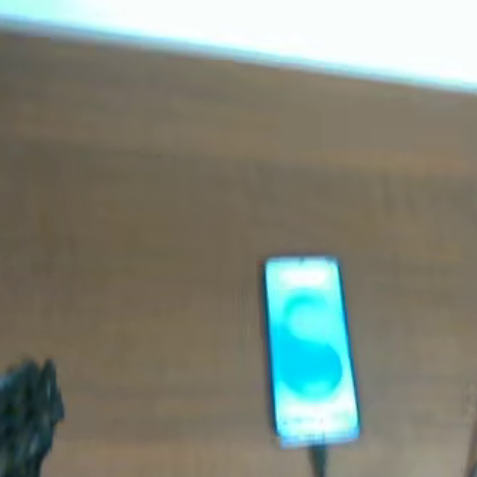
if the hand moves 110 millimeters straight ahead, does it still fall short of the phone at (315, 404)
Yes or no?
yes
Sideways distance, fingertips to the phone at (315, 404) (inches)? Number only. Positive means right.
1.2
